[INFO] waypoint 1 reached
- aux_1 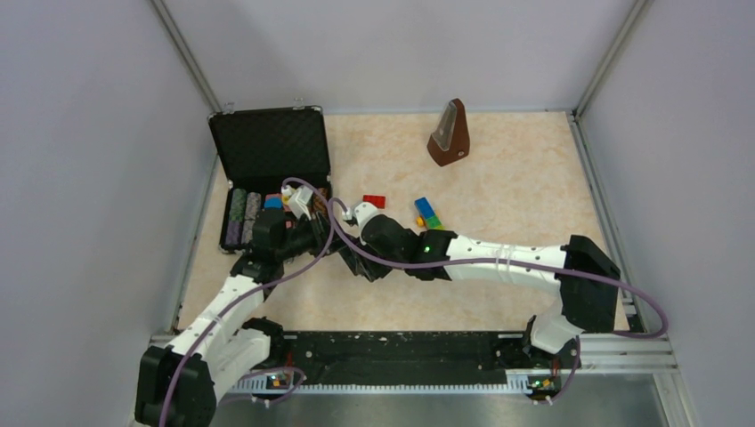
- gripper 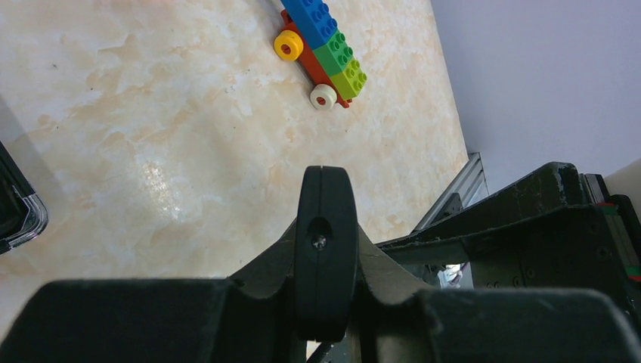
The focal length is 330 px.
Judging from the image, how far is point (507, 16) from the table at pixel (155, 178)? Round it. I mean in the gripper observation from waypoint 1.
73 cm
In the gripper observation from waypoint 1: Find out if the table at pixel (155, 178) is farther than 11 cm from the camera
yes
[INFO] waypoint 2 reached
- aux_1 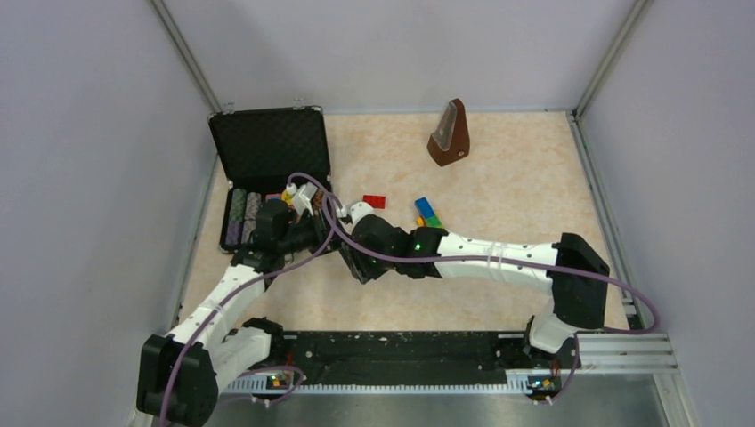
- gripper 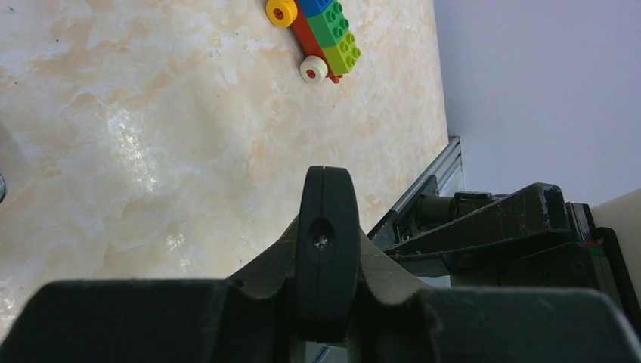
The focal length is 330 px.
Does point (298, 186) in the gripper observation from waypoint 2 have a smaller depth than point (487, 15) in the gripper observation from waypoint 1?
yes
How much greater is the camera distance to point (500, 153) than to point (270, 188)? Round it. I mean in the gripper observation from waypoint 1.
47 cm
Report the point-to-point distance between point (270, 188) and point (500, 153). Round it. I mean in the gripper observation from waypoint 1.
67 cm
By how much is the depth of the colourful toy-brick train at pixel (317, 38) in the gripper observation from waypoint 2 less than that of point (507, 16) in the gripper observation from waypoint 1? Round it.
34 cm
